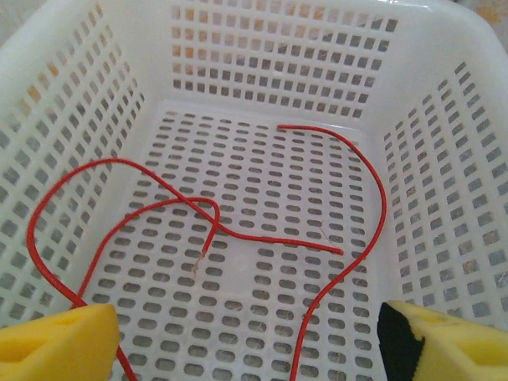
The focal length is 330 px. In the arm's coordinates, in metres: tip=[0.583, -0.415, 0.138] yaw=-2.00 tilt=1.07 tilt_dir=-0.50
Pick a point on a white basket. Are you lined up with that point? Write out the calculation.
White basket: at (178, 84)
Going straight down, the gripper lands at: (223, 370)
Gap right in the image ≈ -0.046 m
Gap up in the image ≈ 0.216 m
Image right, in the arm's axes = (cos(yaw), sin(yaw)) = (cos(-2.00), sin(-2.00)) = (-0.416, -0.909)
Image up, in the arm's axes = (-sin(yaw), cos(yaw)) = (0.909, -0.416)
Move = gap right * image right + gap up * image up = -0.046 * (-0.416, -0.909) + 0.216 * (0.909, -0.416) = (0.215, -0.048) m
Target = tip + move = (0.583, -0.415) + (0.215, -0.048) = (0.798, -0.463) m
Distance to move = sqrt(0.215^2 + (-0.048)^2) = 0.220 m
Lined up (within 0.02 m)? 0.220 >= 0.02, so no
